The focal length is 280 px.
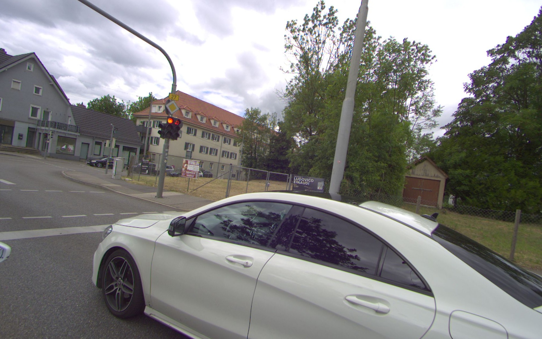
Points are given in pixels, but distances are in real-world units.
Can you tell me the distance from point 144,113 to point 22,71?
1897cm

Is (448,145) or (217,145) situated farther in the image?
(217,145)

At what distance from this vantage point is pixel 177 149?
50.5 m

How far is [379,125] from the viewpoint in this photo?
42.4 feet

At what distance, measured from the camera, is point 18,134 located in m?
34.5

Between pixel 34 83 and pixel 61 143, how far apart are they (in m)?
7.71

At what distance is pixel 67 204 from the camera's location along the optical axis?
25.7ft

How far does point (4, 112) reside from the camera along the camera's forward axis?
3319 cm

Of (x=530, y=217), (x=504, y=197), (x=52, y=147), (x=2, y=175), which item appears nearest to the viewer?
(x=2, y=175)

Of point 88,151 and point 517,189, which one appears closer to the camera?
point 517,189

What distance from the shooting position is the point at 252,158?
43466 millimetres

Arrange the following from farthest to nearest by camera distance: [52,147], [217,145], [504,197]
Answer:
[217,145] → [52,147] → [504,197]

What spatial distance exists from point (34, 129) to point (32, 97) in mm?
3946

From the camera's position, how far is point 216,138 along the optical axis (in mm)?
58945

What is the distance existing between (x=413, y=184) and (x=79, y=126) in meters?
39.6

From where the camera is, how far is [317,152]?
11.3m

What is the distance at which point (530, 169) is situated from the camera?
20408 millimetres

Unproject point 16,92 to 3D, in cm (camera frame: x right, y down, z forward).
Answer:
(-3108, -988, 3388)

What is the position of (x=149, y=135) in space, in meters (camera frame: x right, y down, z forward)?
(-22.31, -7.30, 50.80)

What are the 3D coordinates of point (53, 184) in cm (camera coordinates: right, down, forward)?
(-916, 30, 1167)

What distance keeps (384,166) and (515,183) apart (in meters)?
13.8

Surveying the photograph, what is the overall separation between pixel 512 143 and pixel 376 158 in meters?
15.7
